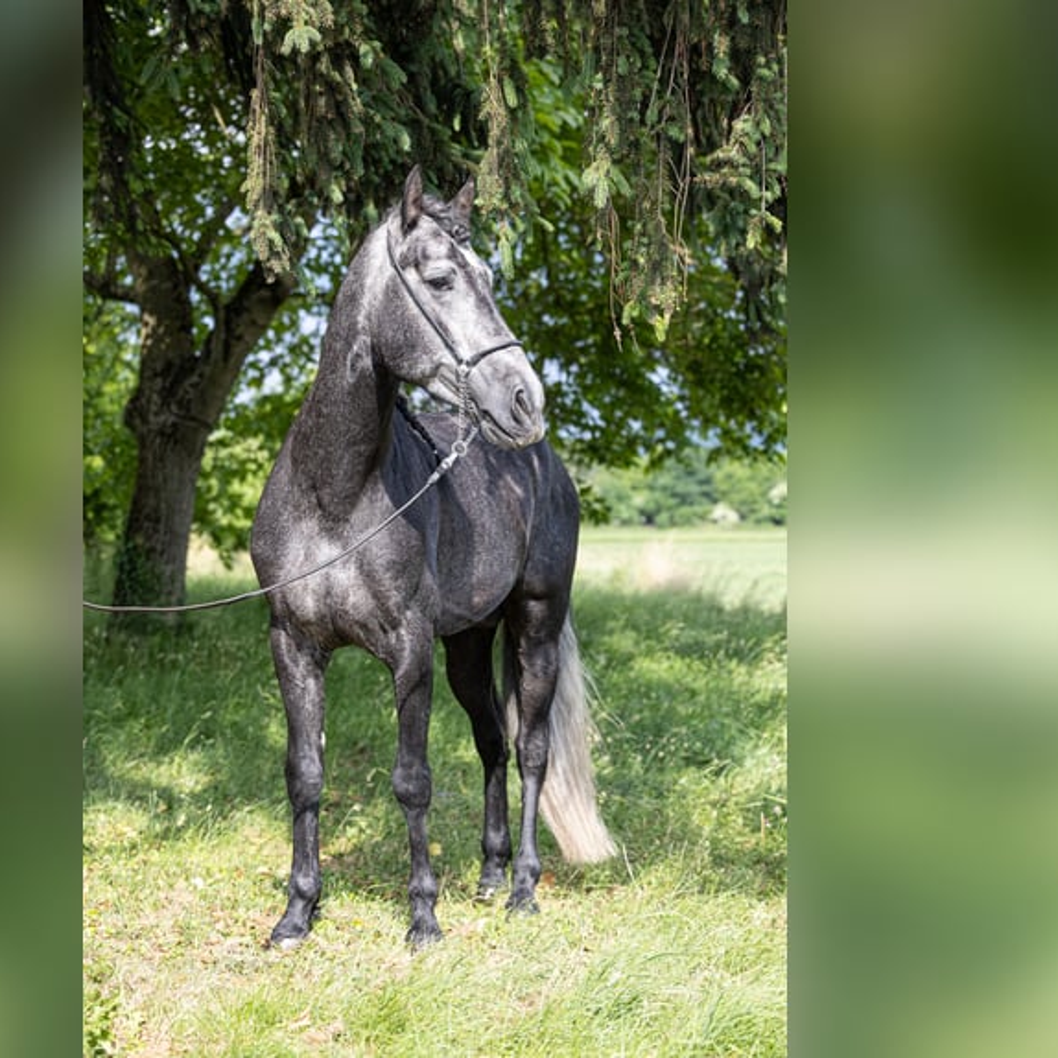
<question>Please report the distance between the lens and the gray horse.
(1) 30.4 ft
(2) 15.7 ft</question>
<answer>2</answer>
